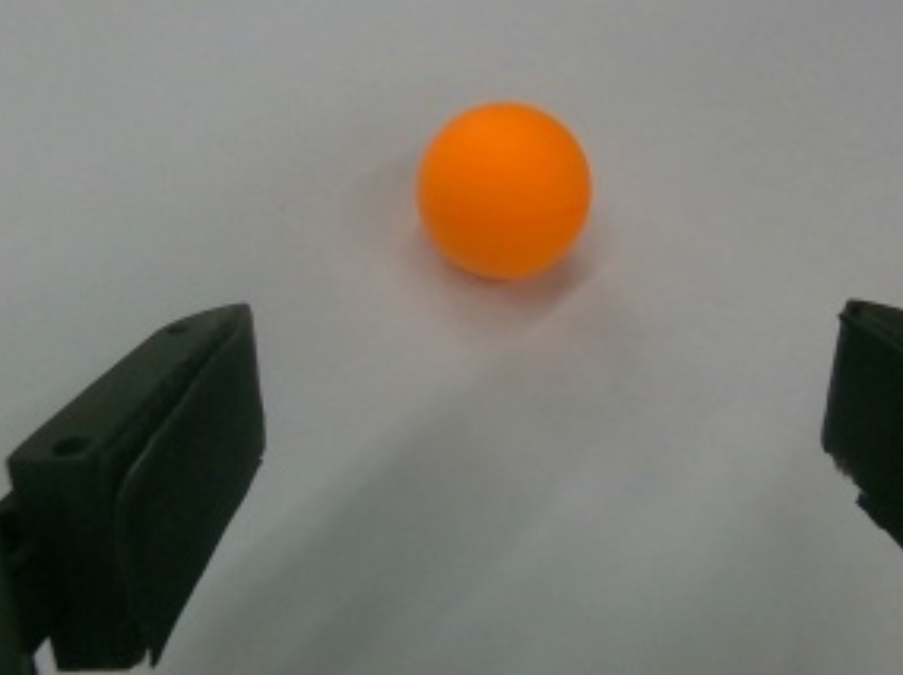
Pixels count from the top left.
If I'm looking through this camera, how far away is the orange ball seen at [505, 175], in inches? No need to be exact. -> The orange ball seen at [505, 175] appears at a camera distance of 6 in.
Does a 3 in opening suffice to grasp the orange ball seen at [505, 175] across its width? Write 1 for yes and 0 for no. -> 1
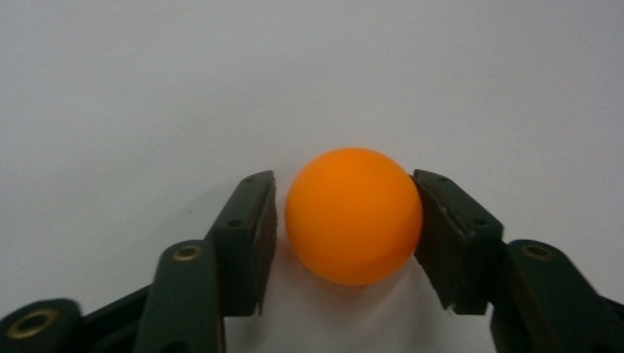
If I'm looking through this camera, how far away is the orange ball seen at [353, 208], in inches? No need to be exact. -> The orange ball seen at [353, 208] appears at a camera distance of 3 in.
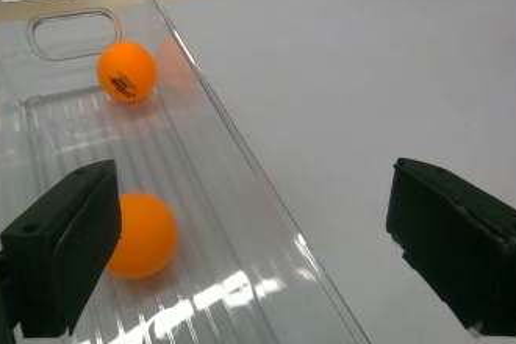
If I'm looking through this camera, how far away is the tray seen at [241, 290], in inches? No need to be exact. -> The tray seen at [241, 290] appears at a camera distance of 7 in.
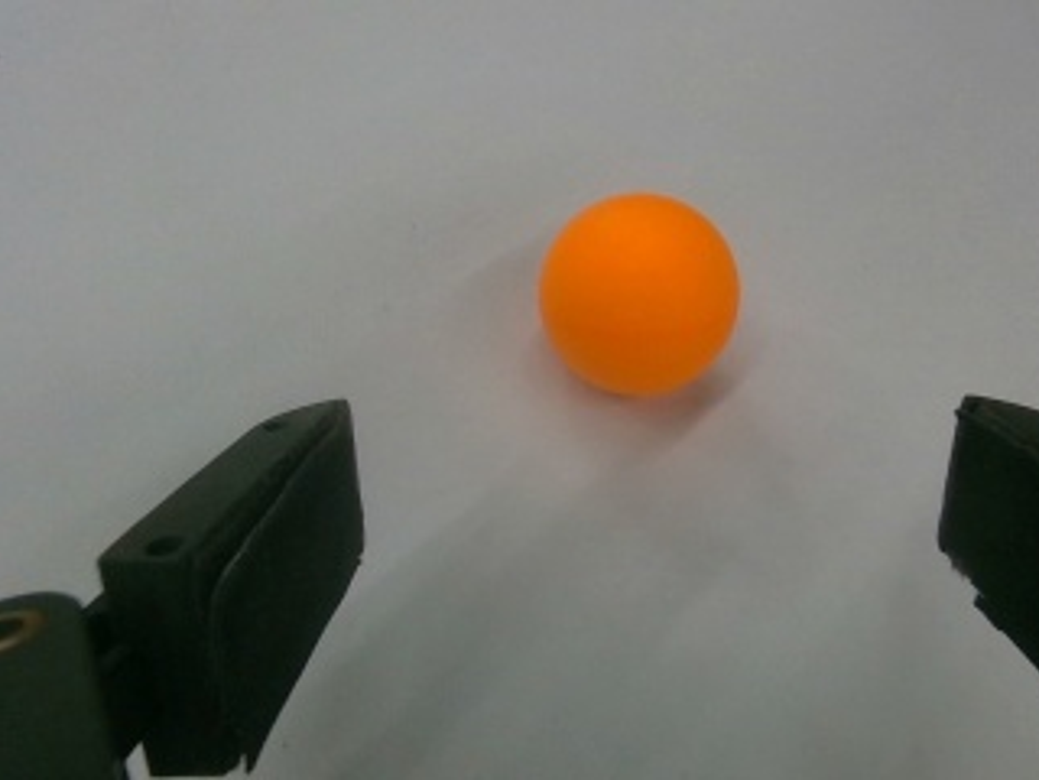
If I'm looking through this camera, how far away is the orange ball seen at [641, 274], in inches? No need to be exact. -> The orange ball seen at [641, 274] appears at a camera distance of 5 in.
